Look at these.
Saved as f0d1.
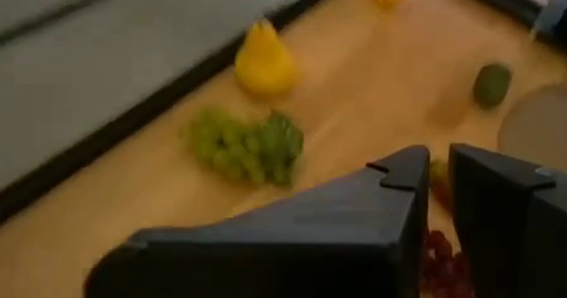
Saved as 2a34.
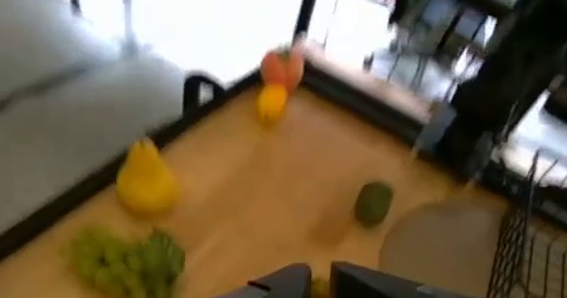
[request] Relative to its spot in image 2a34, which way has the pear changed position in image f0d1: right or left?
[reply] Right
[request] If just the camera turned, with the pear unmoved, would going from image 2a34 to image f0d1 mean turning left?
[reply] Yes
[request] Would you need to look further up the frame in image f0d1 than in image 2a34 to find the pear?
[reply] Yes
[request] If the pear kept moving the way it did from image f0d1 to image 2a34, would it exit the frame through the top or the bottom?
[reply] The bottom
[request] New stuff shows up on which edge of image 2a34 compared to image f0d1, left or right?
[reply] Right
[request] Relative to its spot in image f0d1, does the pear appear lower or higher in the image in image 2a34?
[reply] Lower
